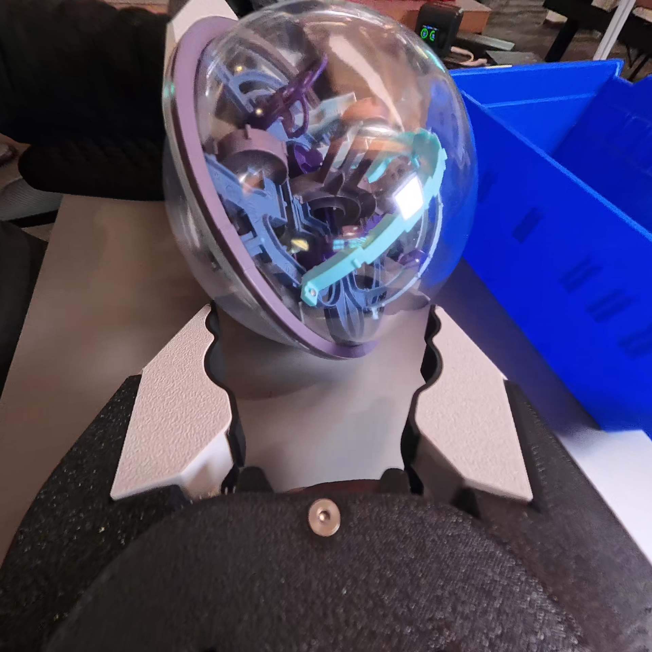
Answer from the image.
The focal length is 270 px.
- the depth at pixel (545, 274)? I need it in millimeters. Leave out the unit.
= 184
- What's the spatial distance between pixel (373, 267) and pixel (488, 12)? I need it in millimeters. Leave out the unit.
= 857
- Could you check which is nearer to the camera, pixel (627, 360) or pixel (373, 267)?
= pixel (373, 267)
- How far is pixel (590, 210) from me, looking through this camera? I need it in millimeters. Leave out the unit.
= 147
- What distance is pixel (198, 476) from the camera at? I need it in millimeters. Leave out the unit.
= 62
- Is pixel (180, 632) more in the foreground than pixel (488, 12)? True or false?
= true
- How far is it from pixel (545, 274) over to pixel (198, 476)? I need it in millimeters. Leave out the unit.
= 226
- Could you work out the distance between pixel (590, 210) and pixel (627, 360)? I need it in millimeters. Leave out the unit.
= 87
